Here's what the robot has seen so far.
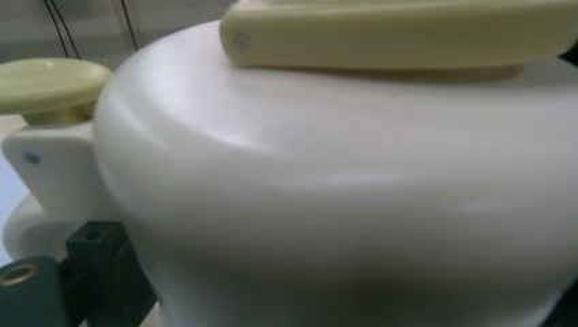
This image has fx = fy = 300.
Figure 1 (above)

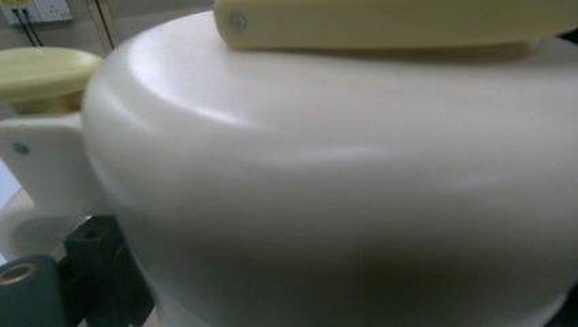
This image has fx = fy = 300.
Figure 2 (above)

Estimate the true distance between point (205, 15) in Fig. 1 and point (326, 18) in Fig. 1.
Around 144.3 cm.
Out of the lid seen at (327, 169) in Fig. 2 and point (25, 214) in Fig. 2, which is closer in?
That's the lid seen at (327, 169) in Fig. 2.
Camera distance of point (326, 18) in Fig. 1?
The depth is 6.0 cm.
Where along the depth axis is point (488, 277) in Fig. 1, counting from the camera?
Roughly 4.5 cm from the viewpoint.
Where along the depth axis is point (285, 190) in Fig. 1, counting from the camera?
4.6 cm from the camera.
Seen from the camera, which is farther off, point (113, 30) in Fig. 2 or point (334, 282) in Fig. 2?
That's point (113, 30) in Fig. 2.
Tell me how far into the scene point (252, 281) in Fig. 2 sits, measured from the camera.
About 5.1 cm.
